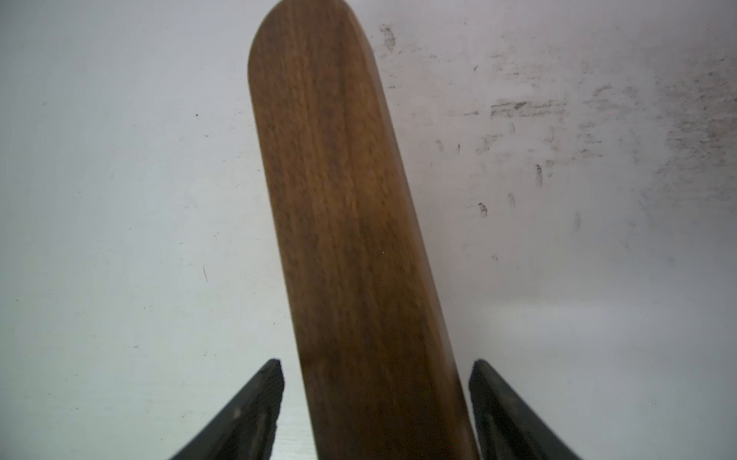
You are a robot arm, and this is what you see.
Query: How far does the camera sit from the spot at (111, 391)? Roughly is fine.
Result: Approximately 7 inches.
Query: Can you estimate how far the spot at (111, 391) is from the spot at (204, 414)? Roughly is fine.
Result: Approximately 3 inches.
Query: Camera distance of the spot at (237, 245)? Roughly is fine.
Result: Approximately 7 inches.
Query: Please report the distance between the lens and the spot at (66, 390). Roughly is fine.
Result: Approximately 7 inches.
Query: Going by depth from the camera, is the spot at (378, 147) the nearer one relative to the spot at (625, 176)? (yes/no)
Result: Yes.
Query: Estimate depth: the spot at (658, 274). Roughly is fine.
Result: Approximately 6 inches.
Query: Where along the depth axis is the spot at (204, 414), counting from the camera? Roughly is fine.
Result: Approximately 6 inches.
